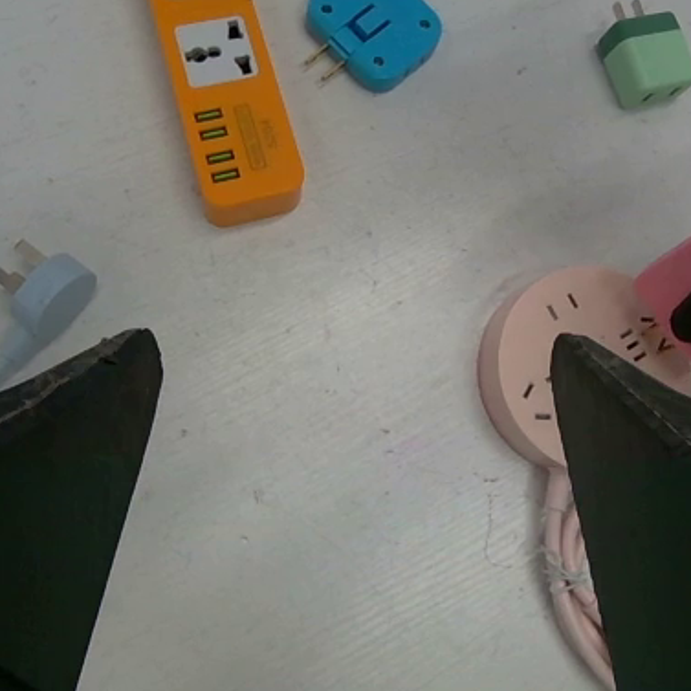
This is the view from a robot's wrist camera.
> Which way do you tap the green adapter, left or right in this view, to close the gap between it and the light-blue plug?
left
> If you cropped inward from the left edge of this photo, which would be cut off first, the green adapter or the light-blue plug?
the light-blue plug
